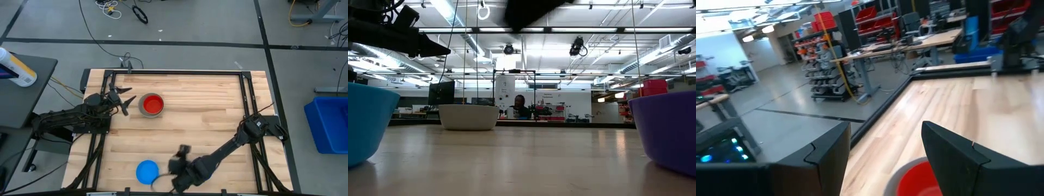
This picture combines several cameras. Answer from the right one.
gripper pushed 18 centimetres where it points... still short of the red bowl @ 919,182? Nope
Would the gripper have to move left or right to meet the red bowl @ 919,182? Right
